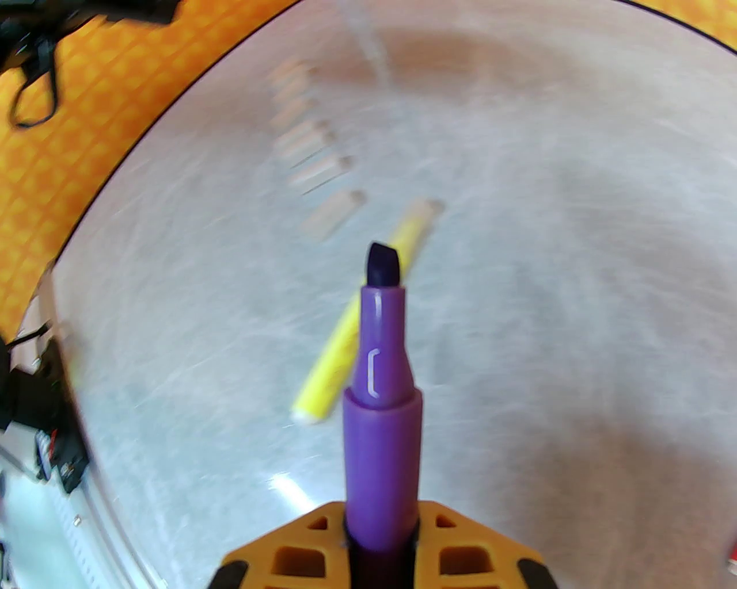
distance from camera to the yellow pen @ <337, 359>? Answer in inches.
7.3
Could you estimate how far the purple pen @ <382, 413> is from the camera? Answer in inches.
2.4
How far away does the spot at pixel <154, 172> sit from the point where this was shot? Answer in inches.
14.6
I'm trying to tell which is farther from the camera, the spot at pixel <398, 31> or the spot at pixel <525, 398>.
spot at pixel <398, 31>
